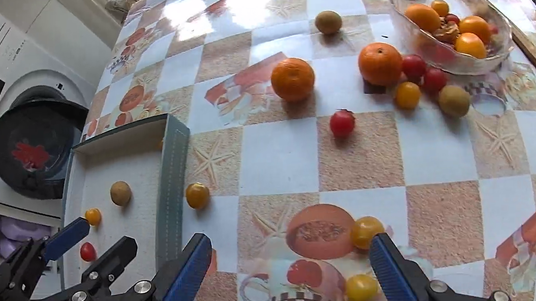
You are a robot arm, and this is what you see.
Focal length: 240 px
The tan round fruit seen at (327, 21) lies at roughly 203 millimetres from the camera.
The width of the red tomato seen at (343, 121) is 19 millimetres.
The Euclidean distance from the red tomato seen at (343, 121) to the yellow tomato seen at (360, 288) measures 118 millimetres.
